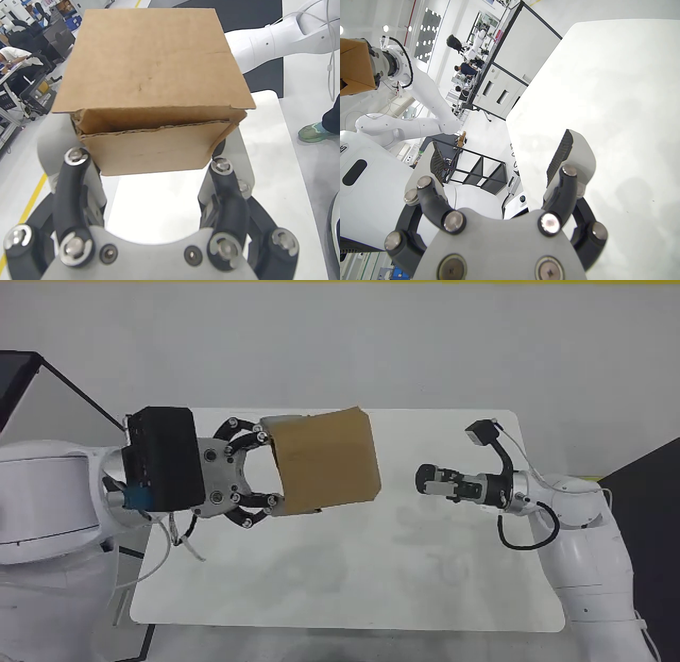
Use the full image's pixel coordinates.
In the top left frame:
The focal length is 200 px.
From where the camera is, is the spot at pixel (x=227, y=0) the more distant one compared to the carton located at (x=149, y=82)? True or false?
true
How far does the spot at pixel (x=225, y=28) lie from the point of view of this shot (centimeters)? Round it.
109 centimeters
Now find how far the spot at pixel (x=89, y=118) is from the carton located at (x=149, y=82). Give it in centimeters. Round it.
3 centimeters
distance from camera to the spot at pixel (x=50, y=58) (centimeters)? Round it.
379 centimeters
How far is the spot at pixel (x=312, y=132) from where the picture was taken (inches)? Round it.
46 inches
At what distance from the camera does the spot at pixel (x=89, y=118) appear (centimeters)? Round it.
8 centimeters
